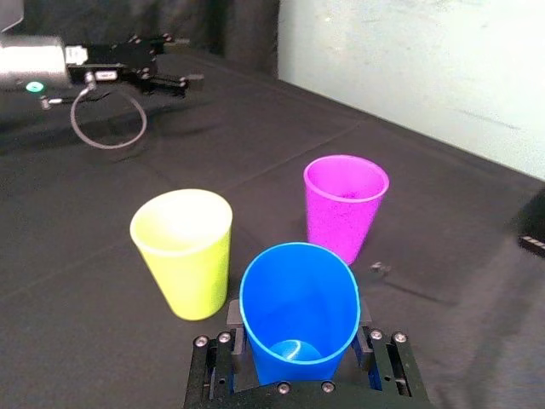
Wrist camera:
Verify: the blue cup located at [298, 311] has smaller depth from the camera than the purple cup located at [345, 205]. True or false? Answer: True.
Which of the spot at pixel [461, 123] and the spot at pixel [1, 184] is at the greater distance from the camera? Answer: spot at pixel [461, 123]
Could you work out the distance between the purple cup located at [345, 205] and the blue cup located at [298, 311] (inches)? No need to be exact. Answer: 3
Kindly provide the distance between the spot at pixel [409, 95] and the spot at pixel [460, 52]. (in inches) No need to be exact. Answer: 5
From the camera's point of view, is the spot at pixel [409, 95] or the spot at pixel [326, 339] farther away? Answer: spot at pixel [409, 95]
